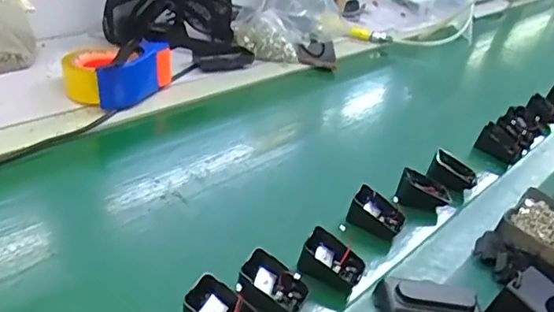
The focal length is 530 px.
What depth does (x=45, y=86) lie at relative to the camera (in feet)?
2.60

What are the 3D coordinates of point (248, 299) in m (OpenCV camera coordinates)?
(-0.027, 0.132, 0.491)

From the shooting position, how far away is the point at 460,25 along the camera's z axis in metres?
1.37

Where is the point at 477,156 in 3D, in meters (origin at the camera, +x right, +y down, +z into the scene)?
(0.331, 0.001, 0.876)

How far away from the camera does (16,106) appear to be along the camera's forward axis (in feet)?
2.40

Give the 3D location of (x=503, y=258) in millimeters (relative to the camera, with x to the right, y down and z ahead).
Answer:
(268, 121, 626)

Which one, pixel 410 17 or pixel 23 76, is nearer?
pixel 23 76

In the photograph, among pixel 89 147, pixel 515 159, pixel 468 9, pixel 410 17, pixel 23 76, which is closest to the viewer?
pixel 89 147

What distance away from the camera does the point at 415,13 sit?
4.816 feet

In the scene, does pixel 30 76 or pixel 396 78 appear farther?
pixel 396 78

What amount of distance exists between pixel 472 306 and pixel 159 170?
392 millimetres

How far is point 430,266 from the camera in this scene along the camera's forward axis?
606 mm

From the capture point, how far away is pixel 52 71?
822mm

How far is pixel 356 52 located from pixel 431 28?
0.24 metres

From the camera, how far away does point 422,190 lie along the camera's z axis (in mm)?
695

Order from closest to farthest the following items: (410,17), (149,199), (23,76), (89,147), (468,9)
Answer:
(149,199) < (89,147) < (23,76) < (468,9) < (410,17)

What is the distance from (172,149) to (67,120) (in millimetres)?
151

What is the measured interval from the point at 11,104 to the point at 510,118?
815 mm

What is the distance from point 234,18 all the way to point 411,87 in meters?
0.54

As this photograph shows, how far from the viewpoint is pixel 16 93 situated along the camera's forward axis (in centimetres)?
75.7

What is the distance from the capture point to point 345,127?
1.53 metres

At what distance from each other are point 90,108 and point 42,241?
0.26 m

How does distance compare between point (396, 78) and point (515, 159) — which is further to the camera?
point (396, 78)
